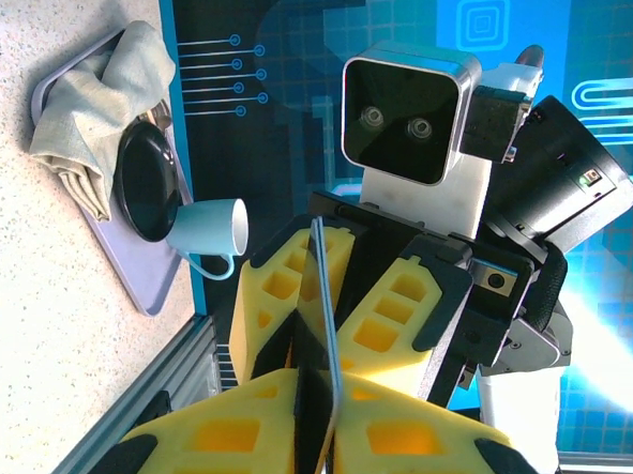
- How far is point (349,187) from me, looking through this camera?
- About 709 mm.
- Compare point (178,407) with point (463,380): which one is closer to the camera?
- Point (463,380).
- Okay, point (232,418) versus point (391,256): which one's closer to the camera?
- Point (232,418).
